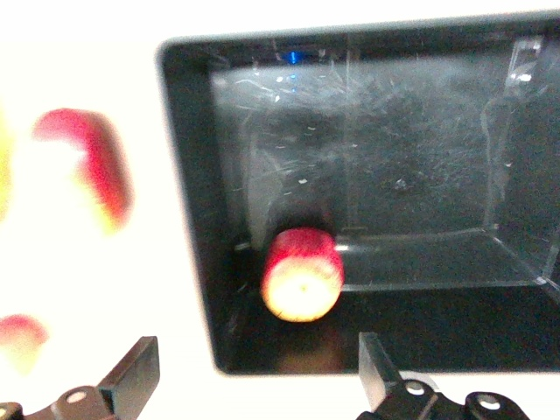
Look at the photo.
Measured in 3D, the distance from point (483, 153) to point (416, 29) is 6.6 inches.
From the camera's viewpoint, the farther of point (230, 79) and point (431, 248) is point (431, 248).
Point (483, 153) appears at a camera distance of 11.4 inches.
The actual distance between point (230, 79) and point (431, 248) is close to 9.5 inches.
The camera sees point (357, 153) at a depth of 11.6 inches.
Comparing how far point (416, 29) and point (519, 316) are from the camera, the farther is point (519, 316).
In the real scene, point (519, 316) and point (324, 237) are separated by 7.4 inches, point to point.
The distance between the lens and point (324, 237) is 11.5 inches.
